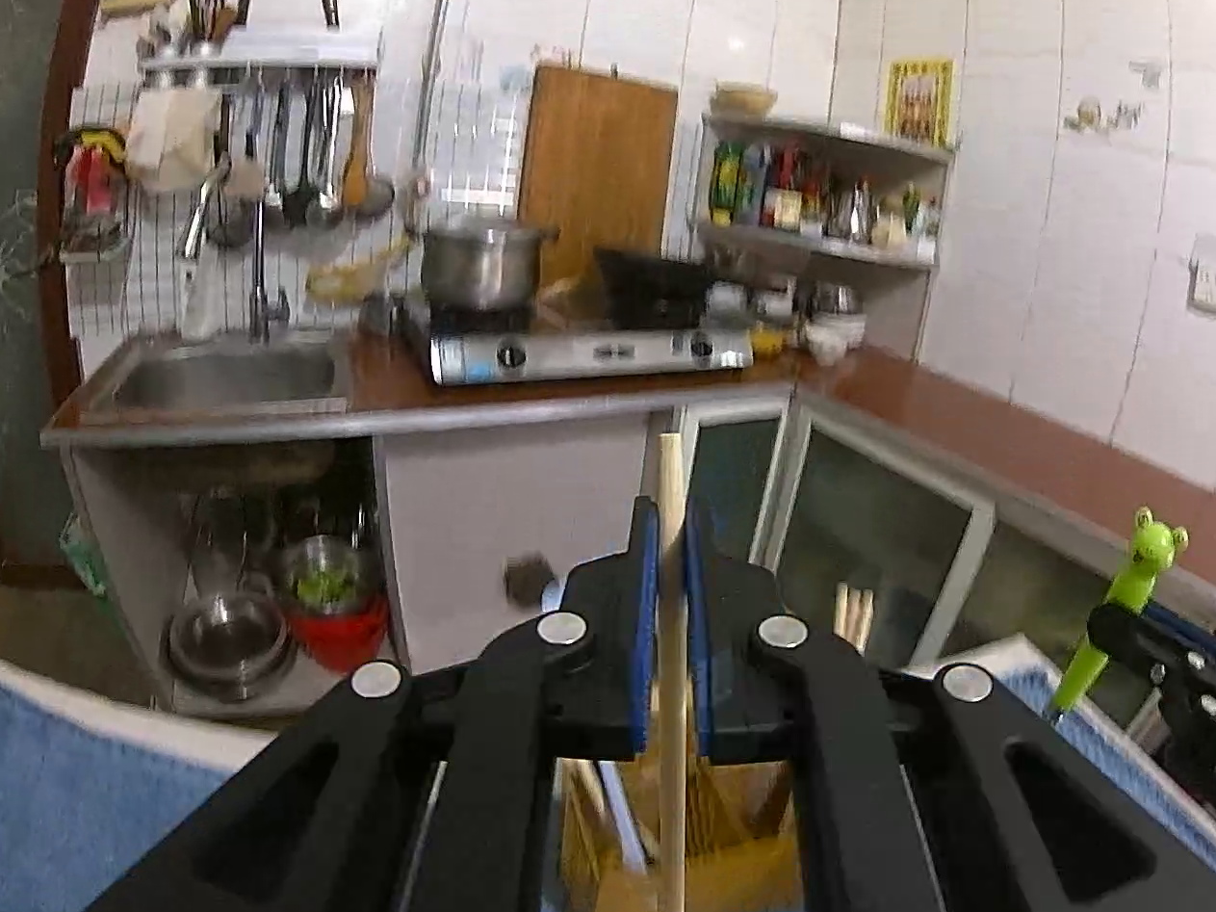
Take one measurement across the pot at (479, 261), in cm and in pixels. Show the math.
Physical span ≈ 18.0 cm
Edge pixels: (487, 311), (490, 216)
Apparent span = sqrt((490 - 487)^2 + (311 - 216)^2) = 95 px
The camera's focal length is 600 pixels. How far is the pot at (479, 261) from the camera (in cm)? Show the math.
Depth = focal length * physical span / apparent span = 600 * 18.0 / 95 = 113.7 cm
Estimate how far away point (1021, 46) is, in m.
1.277
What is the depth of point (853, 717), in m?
0.060
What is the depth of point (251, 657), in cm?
87.7
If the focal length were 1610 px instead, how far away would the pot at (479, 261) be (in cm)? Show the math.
Depth = focal length * physical span / apparent span = 1610 * 18.0 / 95 = 305.1 cm
